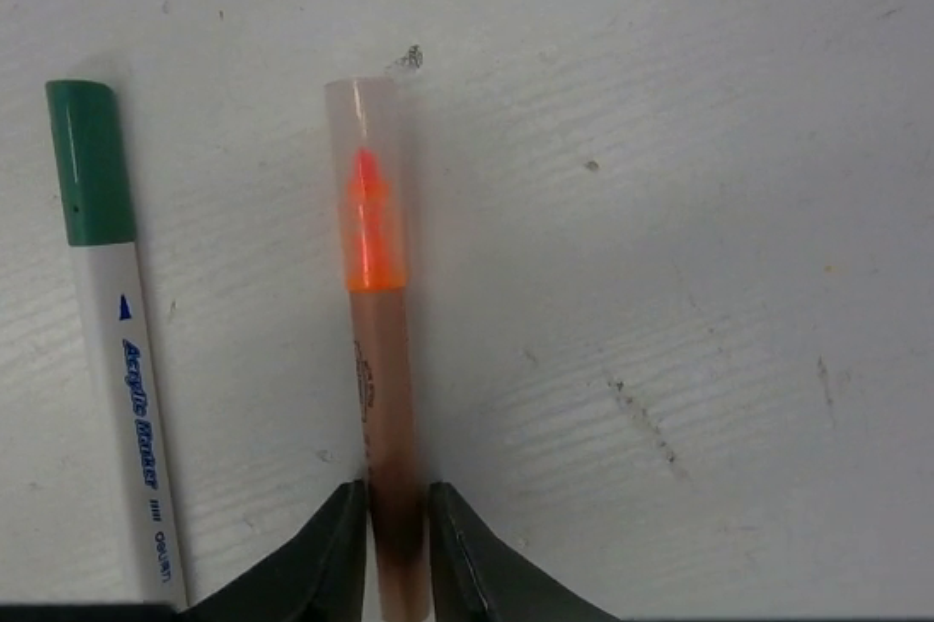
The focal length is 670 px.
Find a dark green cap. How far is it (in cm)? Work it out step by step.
Pixel: (91, 162)
Edge pixels: (79, 80), (103, 244)
Span in pixels = √((103 − 79)² + (244 − 80)²) = 166 px
Actual span ≈ 3.0 cm
Distance from the camera = focal length × actual span ÷ span in pixels = 670 × 3.0 ÷ 166 = 12.1 cm
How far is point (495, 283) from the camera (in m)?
0.140
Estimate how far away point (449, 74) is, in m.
0.129
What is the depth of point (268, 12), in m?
0.127
